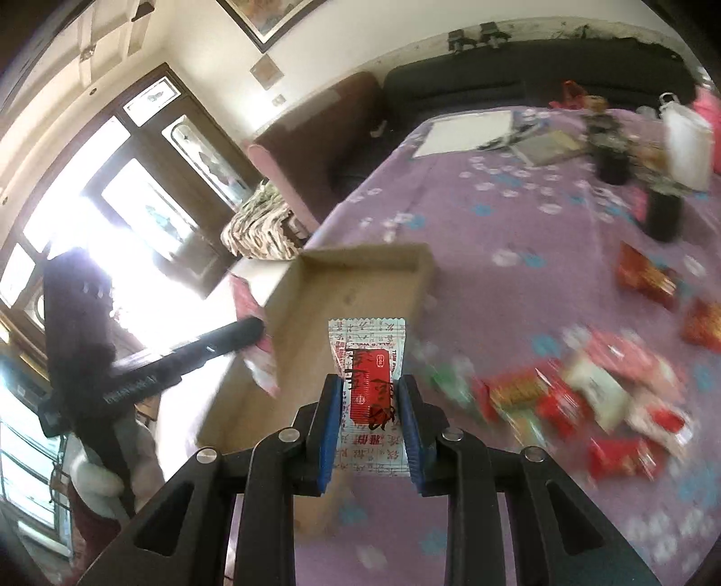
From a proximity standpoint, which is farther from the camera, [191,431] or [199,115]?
[199,115]

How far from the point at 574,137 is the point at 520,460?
477 millimetres

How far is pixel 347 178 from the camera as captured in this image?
4.102ft

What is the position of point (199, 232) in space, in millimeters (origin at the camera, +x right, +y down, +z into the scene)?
(-1803, -837, 2522)

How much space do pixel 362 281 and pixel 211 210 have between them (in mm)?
2989

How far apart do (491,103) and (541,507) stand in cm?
145.4

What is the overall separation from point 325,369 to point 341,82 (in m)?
1.683

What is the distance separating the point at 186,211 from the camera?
235.2 centimetres

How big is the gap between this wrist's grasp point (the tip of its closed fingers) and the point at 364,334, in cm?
2.5

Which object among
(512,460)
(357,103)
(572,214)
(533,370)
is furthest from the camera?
(357,103)

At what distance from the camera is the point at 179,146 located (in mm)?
2066

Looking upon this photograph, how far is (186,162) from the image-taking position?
2184 millimetres

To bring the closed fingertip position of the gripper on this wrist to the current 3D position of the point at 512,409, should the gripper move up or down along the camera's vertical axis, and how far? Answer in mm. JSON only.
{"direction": "down", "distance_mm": 32}

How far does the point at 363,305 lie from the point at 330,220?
0.210 meters

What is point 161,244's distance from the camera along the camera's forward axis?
2.251 meters

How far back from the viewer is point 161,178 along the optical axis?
2043mm

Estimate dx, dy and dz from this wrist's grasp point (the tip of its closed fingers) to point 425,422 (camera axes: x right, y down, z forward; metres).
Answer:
(0.017, -0.001, -0.047)

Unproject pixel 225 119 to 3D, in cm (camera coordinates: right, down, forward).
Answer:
(-154.9, -209.0, 222.3)

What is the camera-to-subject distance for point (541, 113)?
0.354 metres

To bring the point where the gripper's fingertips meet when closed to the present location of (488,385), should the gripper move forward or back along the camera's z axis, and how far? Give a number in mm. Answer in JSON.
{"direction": "forward", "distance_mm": 55}

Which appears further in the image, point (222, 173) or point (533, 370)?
point (222, 173)

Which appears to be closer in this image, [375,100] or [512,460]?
[512,460]

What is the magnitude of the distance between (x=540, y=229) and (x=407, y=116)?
4.623 ft

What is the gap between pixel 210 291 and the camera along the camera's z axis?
8.948ft

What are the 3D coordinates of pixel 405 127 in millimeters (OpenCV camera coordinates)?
(214, -1016, 1302)

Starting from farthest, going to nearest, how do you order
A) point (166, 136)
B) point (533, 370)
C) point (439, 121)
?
point (166, 136)
point (439, 121)
point (533, 370)

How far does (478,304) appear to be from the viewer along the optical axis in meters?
0.236
